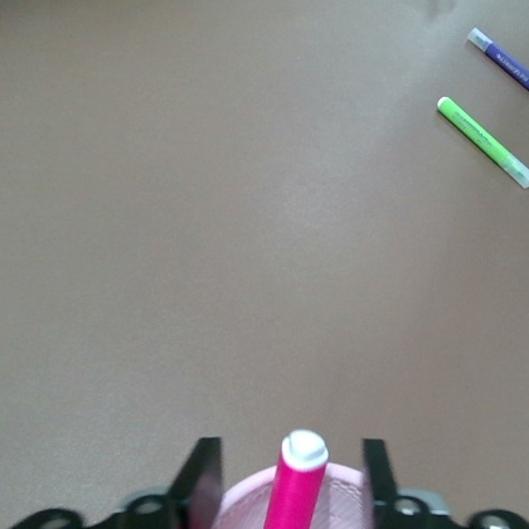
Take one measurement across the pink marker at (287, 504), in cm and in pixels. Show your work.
Physical size ~ 1.3 cm
Edges: (269, 500), (313, 511)
Size in pixels = sqrt((313 - 269)**2 + (511 - 500)**2) = 45 px
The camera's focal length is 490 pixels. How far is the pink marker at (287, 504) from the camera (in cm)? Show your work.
Distance from the camera = focal length * physical size / size in pixels = 490 * 1.3 / 45 = 14.2 cm
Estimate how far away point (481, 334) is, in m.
0.342
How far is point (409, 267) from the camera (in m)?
0.365
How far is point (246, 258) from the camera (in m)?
0.335
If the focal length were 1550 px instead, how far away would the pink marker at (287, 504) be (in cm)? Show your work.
Distance from the camera = focal length * physical size / size in pixels = 1550 * 1.3 / 45 = 44.8 cm
